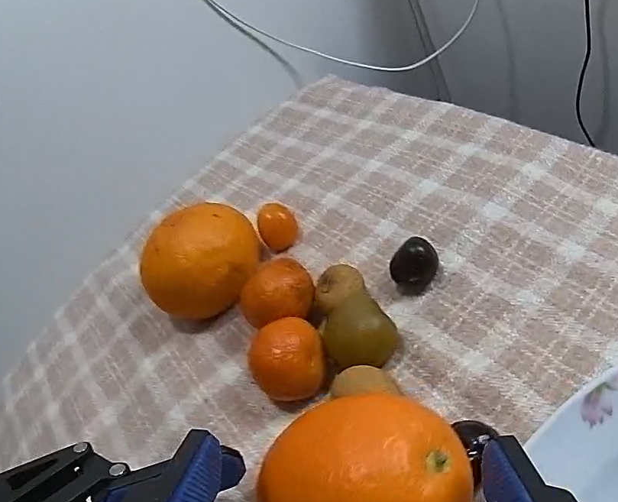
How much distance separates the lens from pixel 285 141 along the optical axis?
0.389m

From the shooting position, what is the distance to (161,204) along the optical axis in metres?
0.406

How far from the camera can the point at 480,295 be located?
0.210 meters

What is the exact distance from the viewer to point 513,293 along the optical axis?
20.3 centimetres

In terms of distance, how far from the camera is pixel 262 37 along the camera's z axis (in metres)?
0.415

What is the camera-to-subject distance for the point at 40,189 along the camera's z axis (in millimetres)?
341

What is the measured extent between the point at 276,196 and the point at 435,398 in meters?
0.195

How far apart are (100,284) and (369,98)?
0.267 meters

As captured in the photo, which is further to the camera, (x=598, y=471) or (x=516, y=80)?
(x=516, y=80)

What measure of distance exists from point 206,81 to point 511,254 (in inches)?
12.05

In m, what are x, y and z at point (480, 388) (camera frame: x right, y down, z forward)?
(0.071, 0.055, 0.179)

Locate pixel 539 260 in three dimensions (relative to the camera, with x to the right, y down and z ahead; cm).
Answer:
(11.1, 0.2, 20.9)

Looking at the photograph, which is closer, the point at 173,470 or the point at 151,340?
the point at 173,470

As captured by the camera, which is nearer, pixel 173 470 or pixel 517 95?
pixel 173 470

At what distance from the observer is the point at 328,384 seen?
0.700 feet

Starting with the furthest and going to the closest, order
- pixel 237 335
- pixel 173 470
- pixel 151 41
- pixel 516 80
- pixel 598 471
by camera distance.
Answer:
pixel 516 80 > pixel 151 41 > pixel 237 335 > pixel 598 471 > pixel 173 470

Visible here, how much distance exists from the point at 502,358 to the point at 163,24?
360 mm

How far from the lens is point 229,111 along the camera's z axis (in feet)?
1.386

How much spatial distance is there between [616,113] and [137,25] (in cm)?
44.6

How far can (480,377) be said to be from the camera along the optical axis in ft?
0.597

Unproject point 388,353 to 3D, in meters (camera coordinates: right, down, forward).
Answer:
(0.035, 0.044, 0.200)

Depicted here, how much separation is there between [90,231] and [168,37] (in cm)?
17.8

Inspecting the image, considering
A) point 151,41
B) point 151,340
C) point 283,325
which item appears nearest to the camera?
point 283,325
